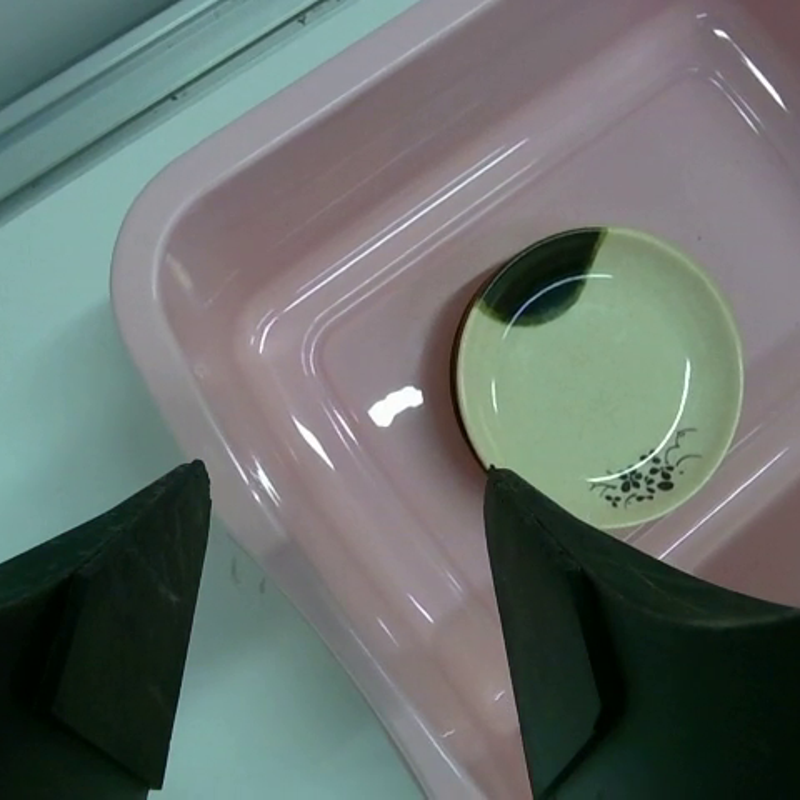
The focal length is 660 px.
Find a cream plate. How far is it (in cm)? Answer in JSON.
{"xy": [607, 402], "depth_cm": 34.5}
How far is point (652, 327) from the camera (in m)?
0.346
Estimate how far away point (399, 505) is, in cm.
35.4
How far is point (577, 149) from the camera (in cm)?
37.5
